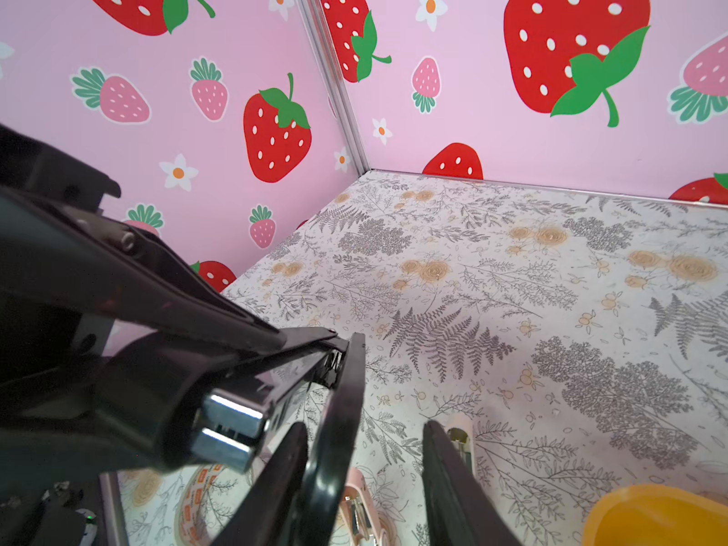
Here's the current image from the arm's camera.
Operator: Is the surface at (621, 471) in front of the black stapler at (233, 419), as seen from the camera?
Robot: no
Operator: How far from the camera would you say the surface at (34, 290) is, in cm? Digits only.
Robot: 7.4
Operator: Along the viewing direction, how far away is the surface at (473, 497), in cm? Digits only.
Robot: 6.5
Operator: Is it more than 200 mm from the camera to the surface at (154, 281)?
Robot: no
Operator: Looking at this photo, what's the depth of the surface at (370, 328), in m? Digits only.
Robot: 0.433
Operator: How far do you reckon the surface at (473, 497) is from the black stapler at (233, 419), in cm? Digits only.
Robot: 6.2
